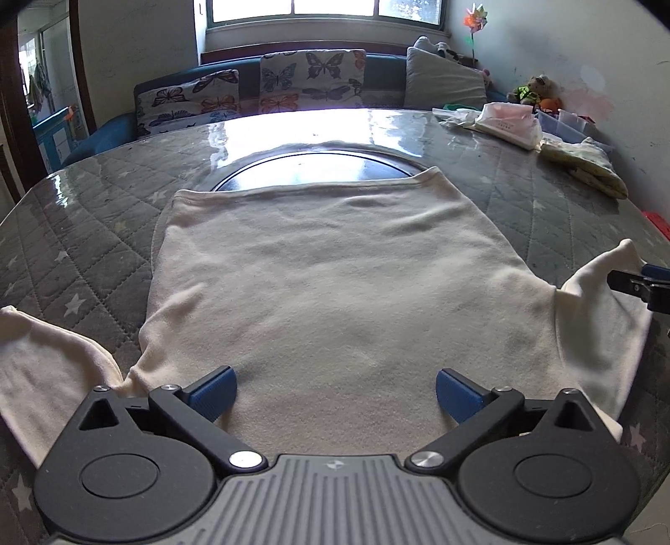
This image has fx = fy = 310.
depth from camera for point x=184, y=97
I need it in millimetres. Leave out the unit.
1305

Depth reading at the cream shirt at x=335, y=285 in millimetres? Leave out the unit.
207

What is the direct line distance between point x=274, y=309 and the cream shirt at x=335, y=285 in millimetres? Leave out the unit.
43

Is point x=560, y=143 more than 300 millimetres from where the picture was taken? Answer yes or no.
yes

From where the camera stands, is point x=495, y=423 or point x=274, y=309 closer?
point x=495, y=423

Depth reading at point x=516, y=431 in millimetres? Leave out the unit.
78

